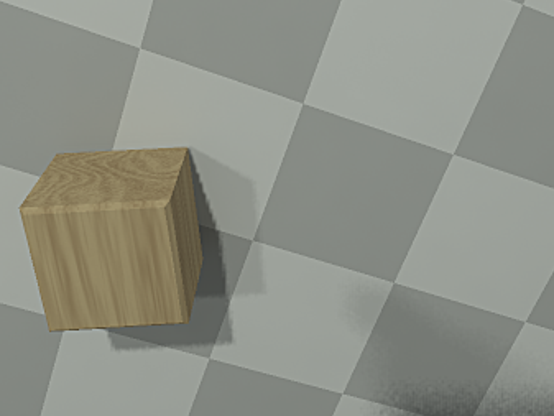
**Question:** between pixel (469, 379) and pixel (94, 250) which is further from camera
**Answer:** pixel (469, 379)

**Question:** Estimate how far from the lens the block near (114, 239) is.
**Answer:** roughly 20.0cm

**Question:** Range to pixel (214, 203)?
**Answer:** roughly 23.4cm

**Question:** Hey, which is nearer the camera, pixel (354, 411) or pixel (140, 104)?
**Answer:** pixel (140, 104)

